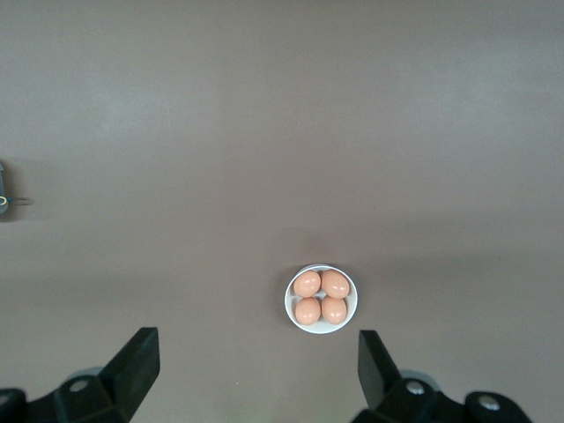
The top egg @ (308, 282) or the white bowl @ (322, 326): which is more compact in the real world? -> the top egg
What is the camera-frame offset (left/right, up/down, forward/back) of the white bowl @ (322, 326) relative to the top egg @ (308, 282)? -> 2.3 cm to the right, 7.6 cm down, 1.6 cm forward
